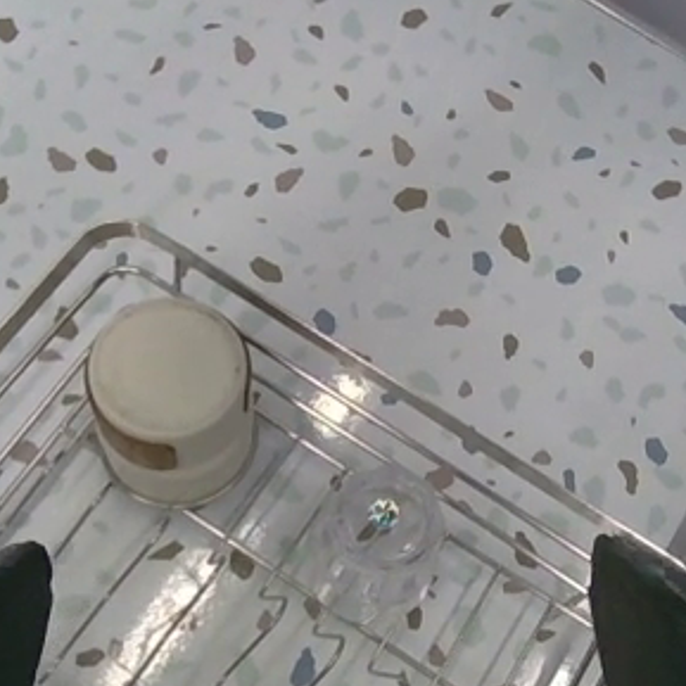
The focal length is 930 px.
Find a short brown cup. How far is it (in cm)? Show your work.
Pixel: (169, 397)
Endpoints: (92, 422), (249, 385)
Span in the image = sqrt((249 - 92)^2 + (422 - 385)^2) = 161 px
Physical span ≈ 6.6 cm
Distance = focal length * physical span / span in the image = 930 * 6.6 / 161 = 38.1 cm
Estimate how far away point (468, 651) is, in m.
0.464
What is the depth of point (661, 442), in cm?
51.4
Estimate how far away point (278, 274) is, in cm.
52.6
